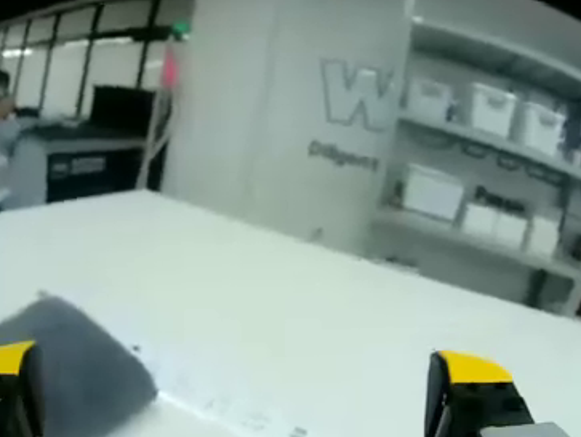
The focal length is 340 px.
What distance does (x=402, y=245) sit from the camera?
270.9cm

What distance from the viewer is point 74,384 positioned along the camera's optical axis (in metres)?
0.22

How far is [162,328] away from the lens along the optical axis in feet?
1.33

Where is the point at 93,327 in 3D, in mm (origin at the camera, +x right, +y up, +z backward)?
(-193, -115, -288)

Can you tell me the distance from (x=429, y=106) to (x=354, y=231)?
3.923ft

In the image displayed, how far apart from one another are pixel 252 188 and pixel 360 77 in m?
1.32

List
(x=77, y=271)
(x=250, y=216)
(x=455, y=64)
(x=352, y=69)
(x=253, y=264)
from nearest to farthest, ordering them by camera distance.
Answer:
(x=77, y=271), (x=253, y=264), (x=455, y=64), (x=352, y=69), (x=250, y=216)

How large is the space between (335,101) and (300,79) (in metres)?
0.35

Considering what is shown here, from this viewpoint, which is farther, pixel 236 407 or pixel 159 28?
pixel 159 28

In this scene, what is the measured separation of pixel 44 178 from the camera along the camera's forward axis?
1.75 meters

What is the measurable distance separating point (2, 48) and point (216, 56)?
4.58 meters

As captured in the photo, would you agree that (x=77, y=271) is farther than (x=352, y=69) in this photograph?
No

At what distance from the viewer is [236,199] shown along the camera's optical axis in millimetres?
2956

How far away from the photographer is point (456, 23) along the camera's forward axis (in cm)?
224.0

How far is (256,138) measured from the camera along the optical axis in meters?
2.81

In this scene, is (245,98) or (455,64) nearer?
(455,64)

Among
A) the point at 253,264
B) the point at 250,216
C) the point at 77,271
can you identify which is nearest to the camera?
the point at 77,271

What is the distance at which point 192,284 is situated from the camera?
0.54 metres

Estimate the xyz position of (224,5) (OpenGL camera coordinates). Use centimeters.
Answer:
(-53.1, 196.9, -264.3)

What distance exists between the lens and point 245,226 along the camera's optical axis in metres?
0.92

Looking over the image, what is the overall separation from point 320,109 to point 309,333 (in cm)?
241.1

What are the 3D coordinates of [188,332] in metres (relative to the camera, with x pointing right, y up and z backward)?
(-0.130, -0.153, -0.416)

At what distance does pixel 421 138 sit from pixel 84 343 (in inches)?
95.05
